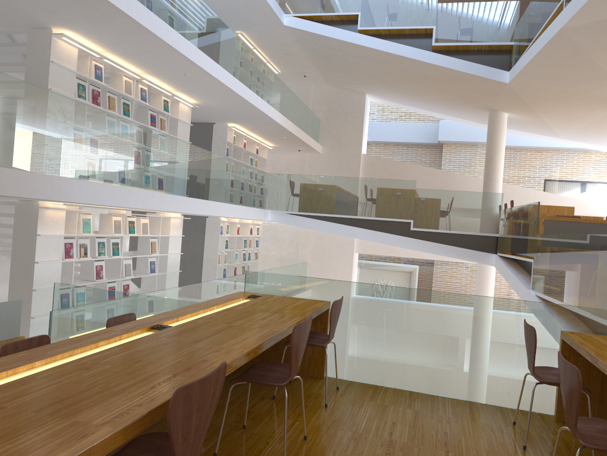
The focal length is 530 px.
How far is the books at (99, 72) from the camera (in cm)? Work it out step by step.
Endpoints: (98, 65), (98, 80)
Actual span ~ 21.6 cm
Span in pixels = 80 - 65 = 15 px
Depth = focal length * actual span / span in pixels = 530 * 21.6 / 15 = 763.2 cm
